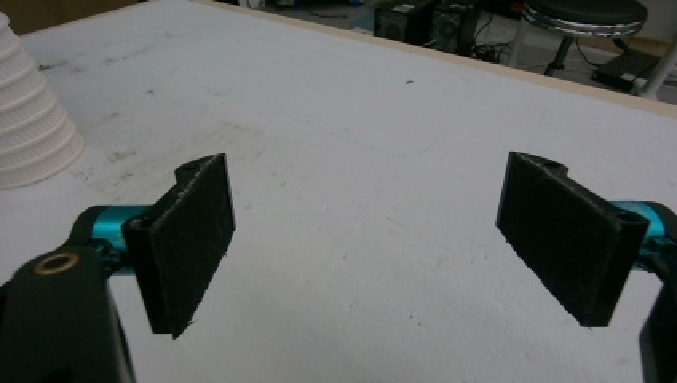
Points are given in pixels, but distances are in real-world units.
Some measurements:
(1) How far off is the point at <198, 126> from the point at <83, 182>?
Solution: 10.3 centimetres.
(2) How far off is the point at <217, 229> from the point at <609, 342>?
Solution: 20.1 centimetres.
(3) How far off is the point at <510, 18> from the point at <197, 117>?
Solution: 263.4 centimetres.
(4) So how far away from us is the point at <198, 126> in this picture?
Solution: 32.5 centimetres.
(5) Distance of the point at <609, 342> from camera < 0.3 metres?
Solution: Yes.
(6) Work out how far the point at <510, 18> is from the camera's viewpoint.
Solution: 234.0 centimetres.
